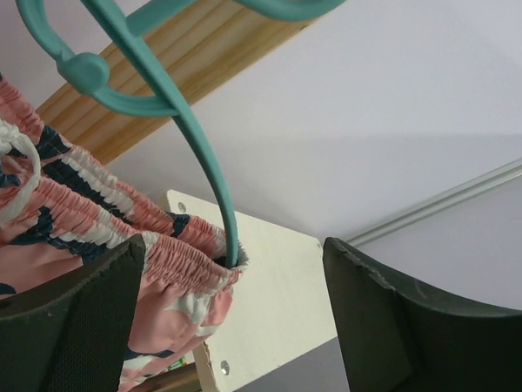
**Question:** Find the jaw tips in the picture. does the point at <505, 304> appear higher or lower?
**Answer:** Lower

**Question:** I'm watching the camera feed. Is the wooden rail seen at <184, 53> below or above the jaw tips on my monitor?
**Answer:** Above

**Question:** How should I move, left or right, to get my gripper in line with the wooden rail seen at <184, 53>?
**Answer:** Left

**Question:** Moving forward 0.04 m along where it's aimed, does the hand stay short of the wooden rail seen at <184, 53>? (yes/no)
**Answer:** Yes

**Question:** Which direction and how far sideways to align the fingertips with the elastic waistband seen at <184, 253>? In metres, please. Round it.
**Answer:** 0.03 m left

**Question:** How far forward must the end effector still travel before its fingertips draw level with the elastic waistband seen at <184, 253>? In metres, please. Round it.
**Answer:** 0.01 m

